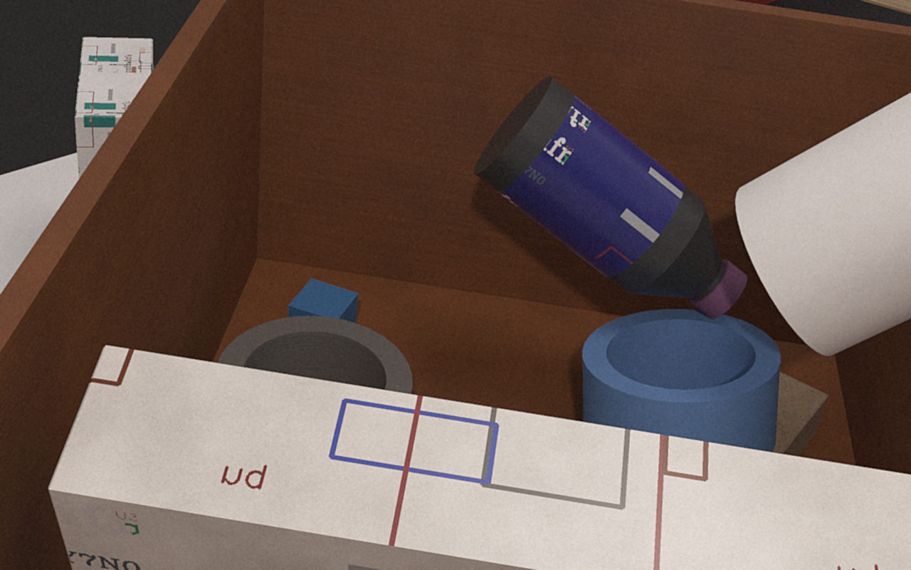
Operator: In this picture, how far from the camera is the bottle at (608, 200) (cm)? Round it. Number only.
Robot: 67
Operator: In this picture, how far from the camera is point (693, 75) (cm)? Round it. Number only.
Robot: 76
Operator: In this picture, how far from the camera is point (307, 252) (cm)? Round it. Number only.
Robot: 86
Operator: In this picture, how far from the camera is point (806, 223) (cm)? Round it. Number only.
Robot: 59
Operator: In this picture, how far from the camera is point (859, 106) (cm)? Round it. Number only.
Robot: 76
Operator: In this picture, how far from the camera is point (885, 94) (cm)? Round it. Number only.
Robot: 75
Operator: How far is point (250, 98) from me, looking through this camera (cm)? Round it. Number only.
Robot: 77
